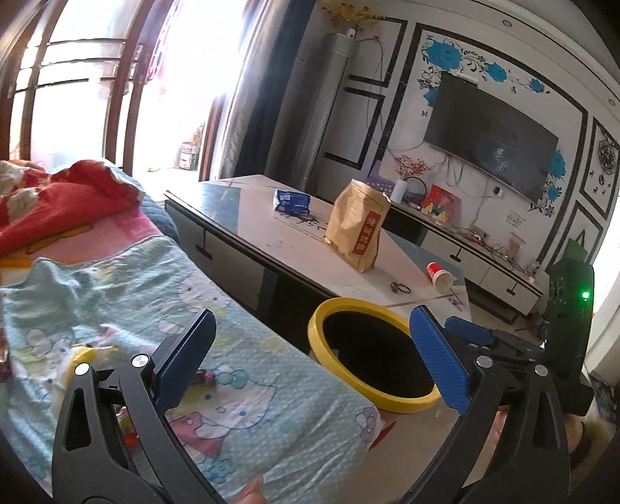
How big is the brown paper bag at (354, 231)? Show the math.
True span ≈ 25.4 cm
Edge pixels: (346, 261), (367, 185)
Apparent span = √((367 − 346)² + (261 − 185)²) = 79 px
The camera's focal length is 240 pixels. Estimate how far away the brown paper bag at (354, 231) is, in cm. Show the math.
Distance = focal length × true span / apparent span = 240 × 25.4 / 79 = 77.2 cm
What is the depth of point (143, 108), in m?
1.515
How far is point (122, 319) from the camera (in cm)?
21.1
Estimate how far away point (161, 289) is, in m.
0.275
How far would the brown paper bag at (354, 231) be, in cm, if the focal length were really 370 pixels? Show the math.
Distance = focal length × true span / apparent span = 370 × 25.4 / 79 = 119.0 cm
